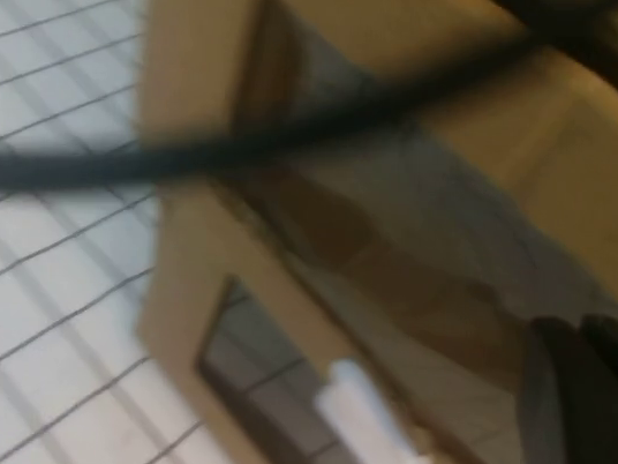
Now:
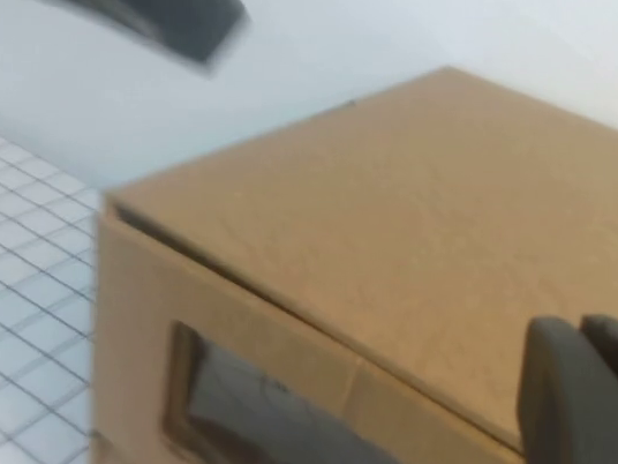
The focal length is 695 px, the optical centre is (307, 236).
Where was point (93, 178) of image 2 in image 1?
out of view
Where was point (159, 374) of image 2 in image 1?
[246, 85]
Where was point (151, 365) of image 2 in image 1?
[236, 69]
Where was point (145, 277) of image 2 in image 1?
out of view
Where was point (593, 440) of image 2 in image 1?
on the gripper
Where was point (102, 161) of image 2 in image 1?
out of view
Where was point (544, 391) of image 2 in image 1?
on the gripper
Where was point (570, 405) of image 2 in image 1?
on the gripper
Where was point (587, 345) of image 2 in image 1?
on the gripper
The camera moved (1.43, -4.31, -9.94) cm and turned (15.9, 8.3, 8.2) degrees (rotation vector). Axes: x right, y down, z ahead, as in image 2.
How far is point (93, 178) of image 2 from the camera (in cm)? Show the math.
Match in image 1: out of view, so can't triangulate
Estimated depth ≈ 84.8 cm
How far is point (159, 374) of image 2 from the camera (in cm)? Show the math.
Match in image 1: (246, 85)
Lens distortion: small
Corrected for the turn = (246, 85) rotated by (-15.9, -8.3, -8.2) degrees = (137, 296)
Parallax in y = 296 - 374 = -78 px
Pixels from centre = 296 - 236 = 60 px
Depth = (focal length · move down - pixels from centre · move ahead) / parallax = (695 · (-4.31) - 60 · (-9.94)) / (-78) = (-2995.45 - (-596.4)) / (-78) = -2399.05 / (-78) = 30.8 cm
